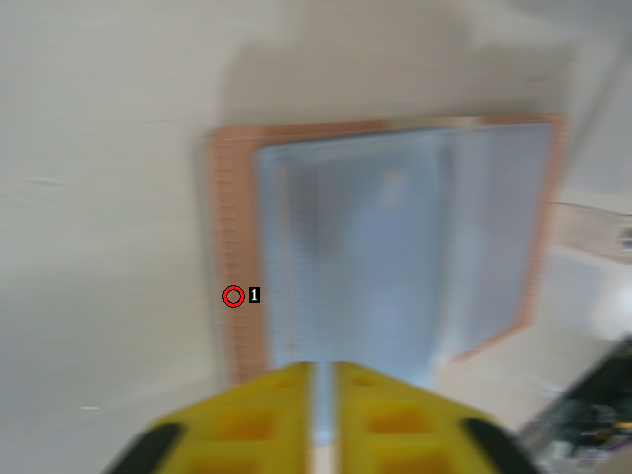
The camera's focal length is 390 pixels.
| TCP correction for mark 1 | left: 2 cm and up: 1 cm |
